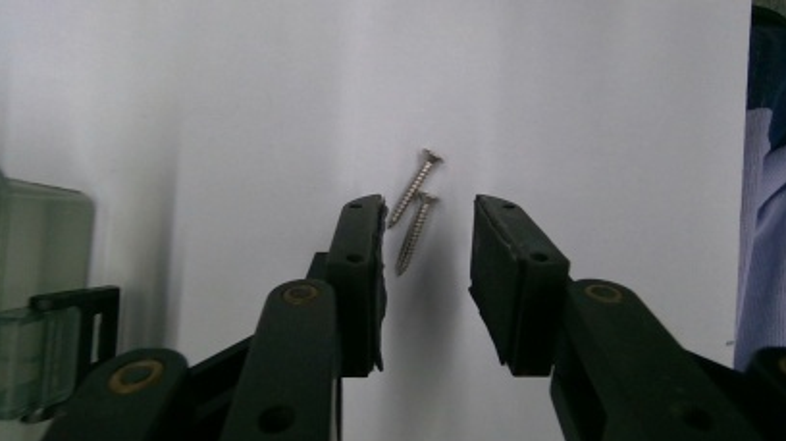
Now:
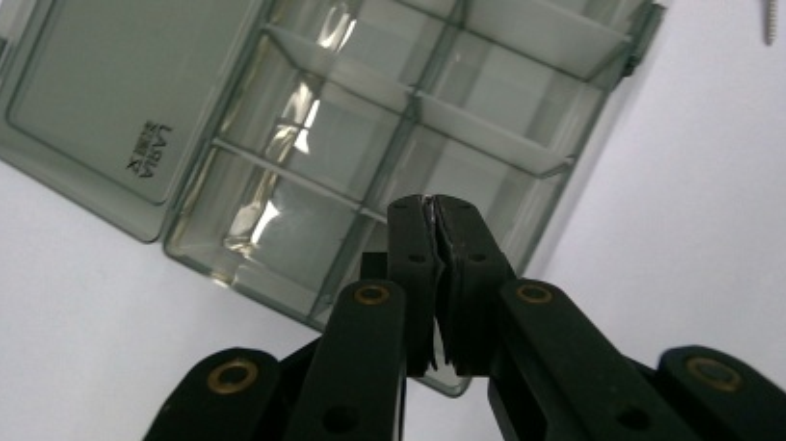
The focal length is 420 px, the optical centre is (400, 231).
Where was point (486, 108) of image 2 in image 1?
out of view
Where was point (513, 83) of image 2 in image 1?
out of view
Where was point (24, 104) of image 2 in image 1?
out of view
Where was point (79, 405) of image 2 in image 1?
out of view
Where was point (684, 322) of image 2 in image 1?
out of view
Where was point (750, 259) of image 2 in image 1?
out of view
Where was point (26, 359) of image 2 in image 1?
out of view
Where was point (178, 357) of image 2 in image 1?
out of view
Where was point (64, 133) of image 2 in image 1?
out of view
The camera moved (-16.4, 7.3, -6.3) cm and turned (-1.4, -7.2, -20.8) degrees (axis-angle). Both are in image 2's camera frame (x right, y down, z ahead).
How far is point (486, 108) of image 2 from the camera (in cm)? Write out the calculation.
Match in image 1: out of view, so can't triangulate
Estimated depth: about 19.2 cm
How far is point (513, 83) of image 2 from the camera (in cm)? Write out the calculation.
Match in image 1: out of view, so can't triangulate
Estimated depth: about 19.1 cm
